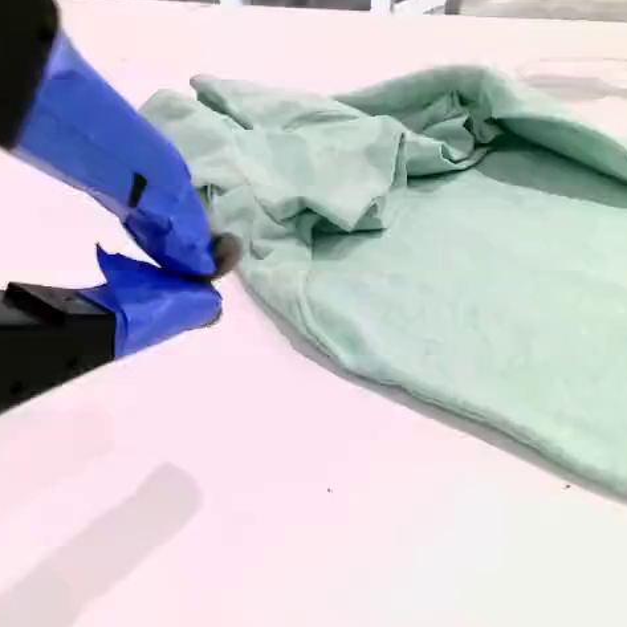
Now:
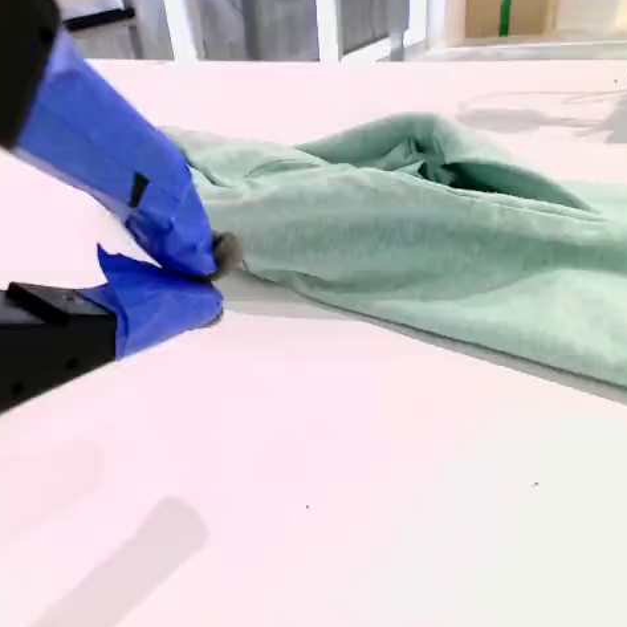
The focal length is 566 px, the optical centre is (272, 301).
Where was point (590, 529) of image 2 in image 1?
[621, 532]
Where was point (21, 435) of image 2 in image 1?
hidden
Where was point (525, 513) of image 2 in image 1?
[554, 510]
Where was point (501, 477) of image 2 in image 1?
[532, 471]
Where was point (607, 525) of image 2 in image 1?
out of view
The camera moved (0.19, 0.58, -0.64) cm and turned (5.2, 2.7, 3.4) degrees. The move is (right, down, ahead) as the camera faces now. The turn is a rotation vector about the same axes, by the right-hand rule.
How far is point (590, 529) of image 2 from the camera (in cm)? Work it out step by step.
In image 1: (621, 532)
Lens distortion: too large to triangulate
Depth by eye ≈ 13.5 cm
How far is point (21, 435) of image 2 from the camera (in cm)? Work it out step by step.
In image 1: hidden, so can't triangulate
Depth by eye ≈ 18.3 cm
